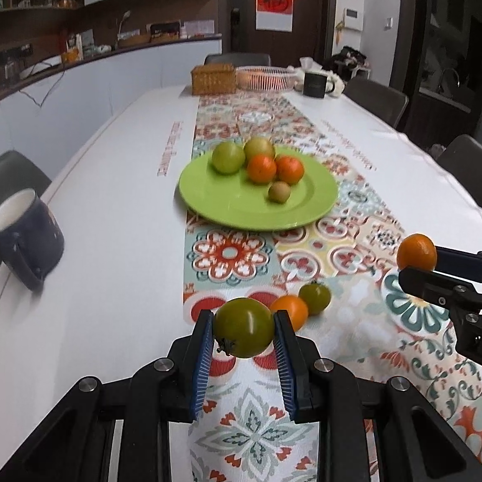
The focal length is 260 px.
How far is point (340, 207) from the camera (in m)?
0.328
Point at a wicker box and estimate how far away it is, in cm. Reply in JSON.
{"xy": [214, 79], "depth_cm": 73.1}
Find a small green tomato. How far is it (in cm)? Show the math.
Location: (315, 297)
Edge pixels: (308, 283), (324, 310)
Apparent span = √((324 - 308)² + (310 - 283)²) = 31 px
True span ≈ 2.7 cm
Distance = focal length · true span / apparent span = 260 · 2.7 / 31 = 22.6 cm
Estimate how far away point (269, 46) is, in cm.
172.7
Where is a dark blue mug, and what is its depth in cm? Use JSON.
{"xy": [27, 236], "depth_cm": 20.2}
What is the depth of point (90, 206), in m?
0.332
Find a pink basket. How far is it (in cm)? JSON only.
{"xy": [267, 78], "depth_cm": 76.1}
